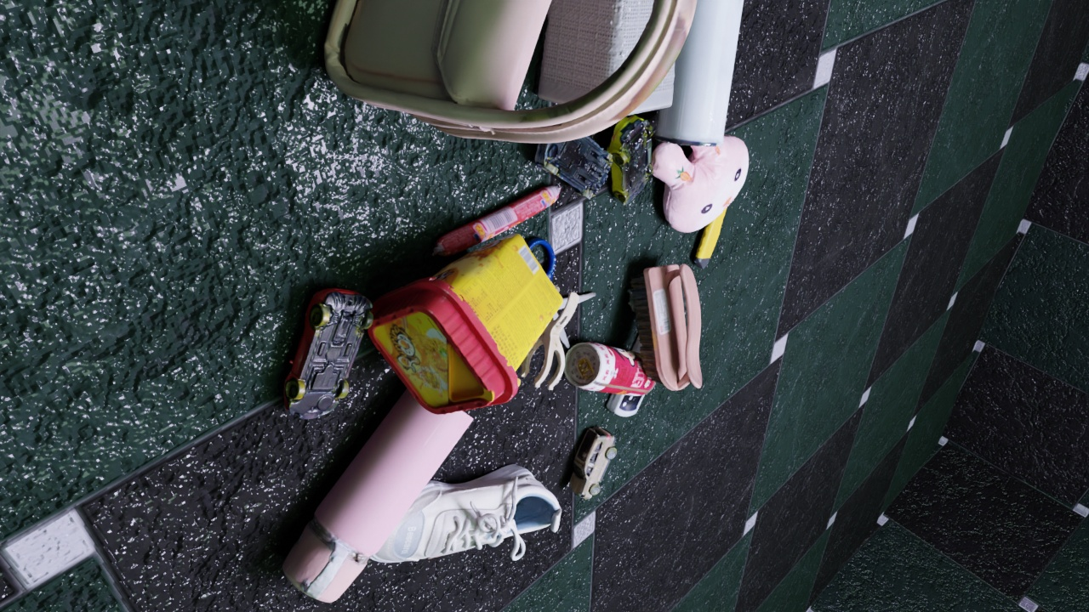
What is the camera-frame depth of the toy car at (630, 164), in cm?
77.9
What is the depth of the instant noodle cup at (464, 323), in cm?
63.8
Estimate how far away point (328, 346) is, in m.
0.583
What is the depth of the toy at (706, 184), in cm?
86.2
